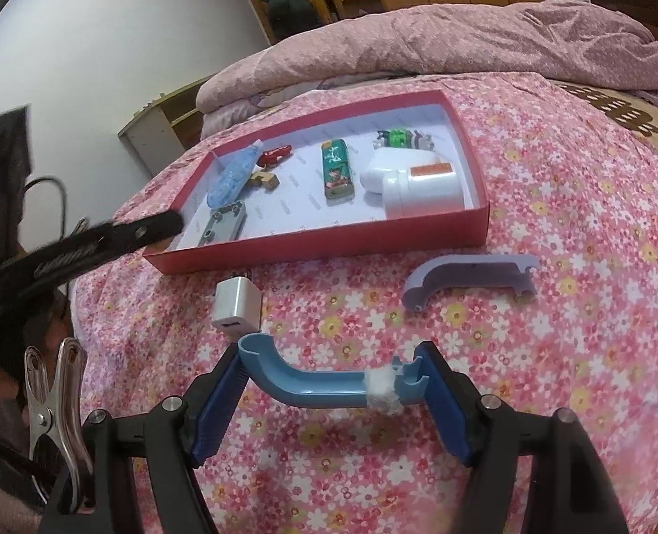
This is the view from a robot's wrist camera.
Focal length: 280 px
the spot at x=140, y=106 camera depth (millimeters)	1274
sensor-to-spot at x=226, y=269 distance (millimeters)	216
which farther the spot at x=266, y=470 vs the spot at x=281, y=110	spot at x=281, y=110
camera depth of the spot at x=184, y=198 (millimeters)	279
the spot at x=404, y=135 z distance from camera (millimeters)	207
distance camera to the spot at x=159, y=249 (millimeters)	243
